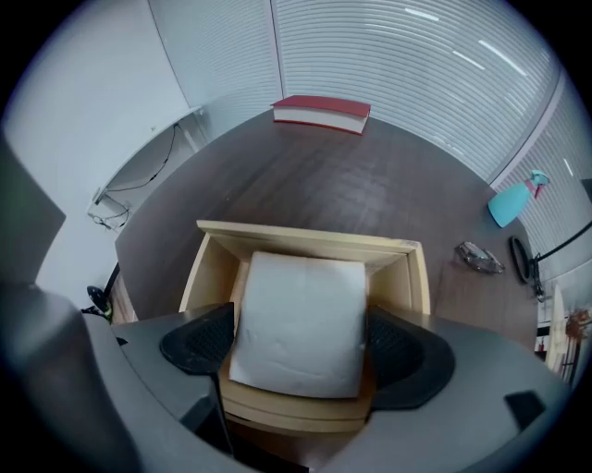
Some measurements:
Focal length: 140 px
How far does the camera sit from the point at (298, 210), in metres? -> 0.179
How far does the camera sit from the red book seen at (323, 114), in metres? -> 0.291
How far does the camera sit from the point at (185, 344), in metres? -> 0.037
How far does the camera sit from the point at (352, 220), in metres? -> 0.165
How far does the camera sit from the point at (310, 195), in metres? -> 0.188
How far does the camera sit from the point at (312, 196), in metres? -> 0.187
